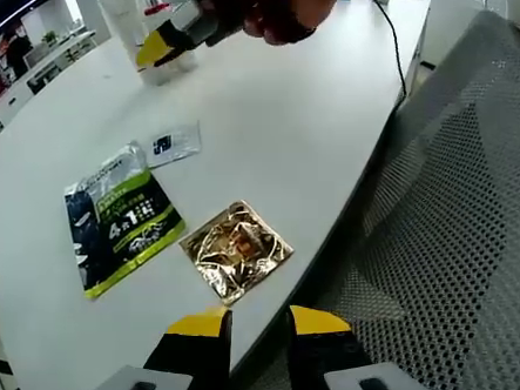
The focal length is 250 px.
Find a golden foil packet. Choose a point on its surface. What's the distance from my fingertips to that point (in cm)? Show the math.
Where the fingertips would meet: pixel (249, 291), depth ~ 12.4 cm
Golden foil packet: pixel (234, 250), depth ~ 17.8 cm
Forward = object depth - fingertip depth = 17.8 - 12.4 = 5.4 cm
Right of the fingertips ~ -1.2 cm
Down from the fingertips ~ -1.1 cm
Distance = sqrt(forward**2 + right**2 + down**2) = sqrt(5.4**2 + (-1.2)**2 + (-1.1)**2) = 5.6 cm
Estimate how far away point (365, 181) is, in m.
0.216
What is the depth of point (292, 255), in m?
0.170
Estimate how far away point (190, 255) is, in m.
0.180
